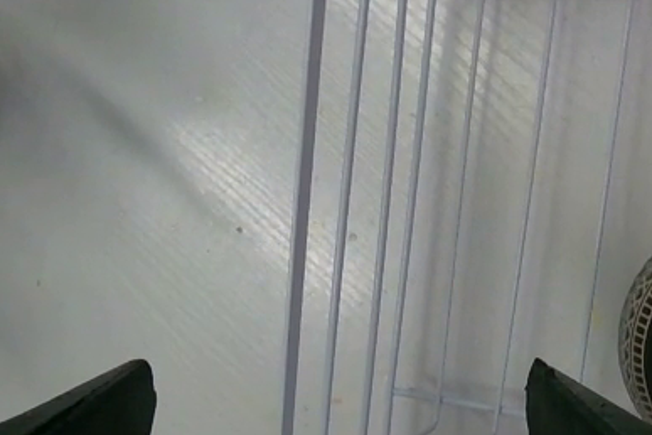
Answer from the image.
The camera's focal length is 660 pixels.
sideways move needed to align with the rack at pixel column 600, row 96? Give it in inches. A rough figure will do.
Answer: Right: 4 inches
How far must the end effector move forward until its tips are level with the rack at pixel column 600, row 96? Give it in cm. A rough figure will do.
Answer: 17 centimetres
